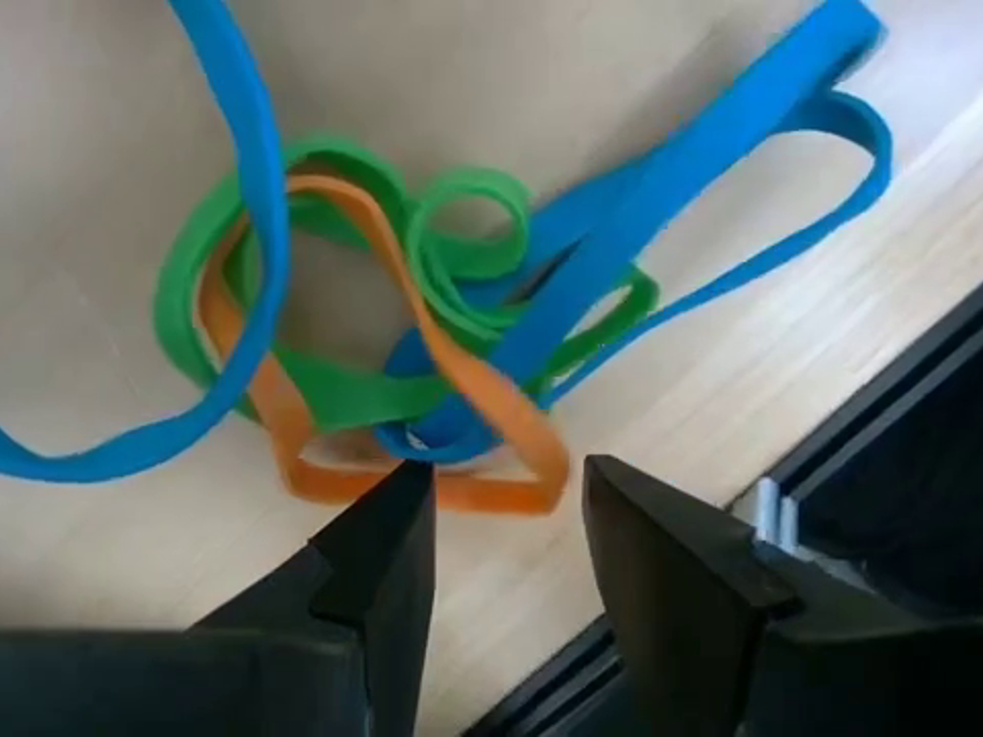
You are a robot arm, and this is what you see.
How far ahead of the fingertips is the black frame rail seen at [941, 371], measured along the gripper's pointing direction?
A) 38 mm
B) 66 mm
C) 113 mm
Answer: A
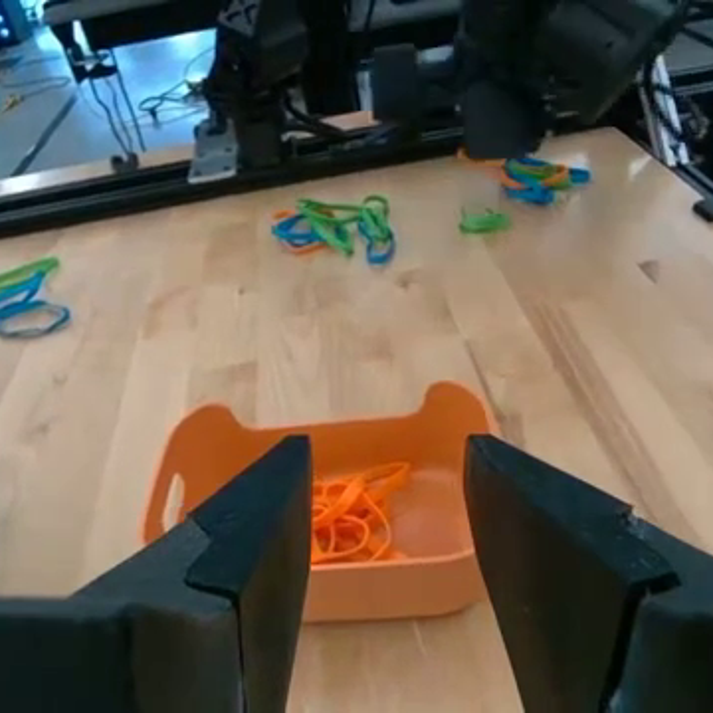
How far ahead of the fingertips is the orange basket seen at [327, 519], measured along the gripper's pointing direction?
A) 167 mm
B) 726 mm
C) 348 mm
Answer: A
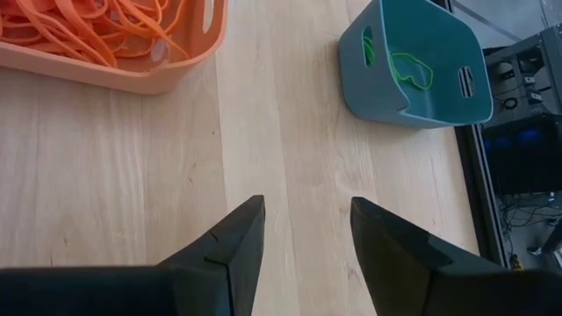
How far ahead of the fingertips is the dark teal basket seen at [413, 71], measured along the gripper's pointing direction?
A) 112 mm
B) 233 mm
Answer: B
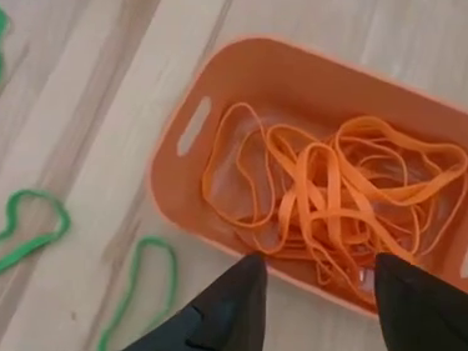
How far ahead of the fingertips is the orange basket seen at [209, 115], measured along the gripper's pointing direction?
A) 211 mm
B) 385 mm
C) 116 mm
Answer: C
